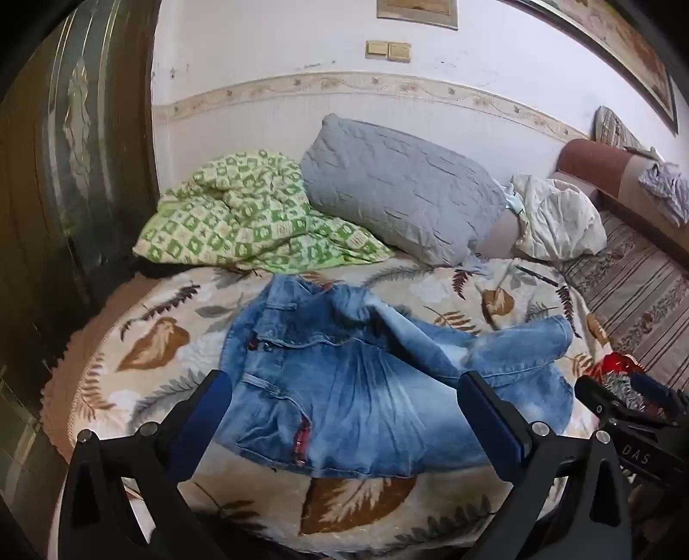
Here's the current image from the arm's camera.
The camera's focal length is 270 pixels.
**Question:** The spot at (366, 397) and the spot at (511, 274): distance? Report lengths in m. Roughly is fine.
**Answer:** 0.60 metres

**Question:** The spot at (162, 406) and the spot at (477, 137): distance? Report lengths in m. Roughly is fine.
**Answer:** 1.25 metres

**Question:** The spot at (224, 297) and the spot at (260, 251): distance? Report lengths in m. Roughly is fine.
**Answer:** 0.15 metres

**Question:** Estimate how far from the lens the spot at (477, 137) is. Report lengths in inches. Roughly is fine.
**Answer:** 32 inches

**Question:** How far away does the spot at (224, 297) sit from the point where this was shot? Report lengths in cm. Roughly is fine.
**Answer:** 52 centimetres

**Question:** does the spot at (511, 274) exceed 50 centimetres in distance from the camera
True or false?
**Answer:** True

